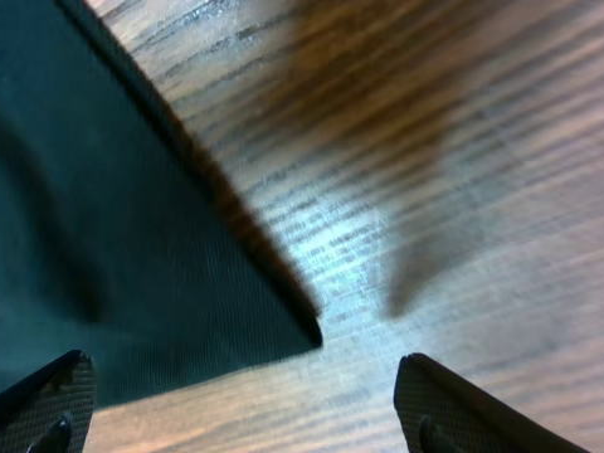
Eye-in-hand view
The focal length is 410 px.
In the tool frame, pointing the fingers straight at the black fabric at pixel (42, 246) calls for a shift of 52 mm left and 23 mm up.
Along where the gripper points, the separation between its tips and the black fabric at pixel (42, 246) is 20 mm.
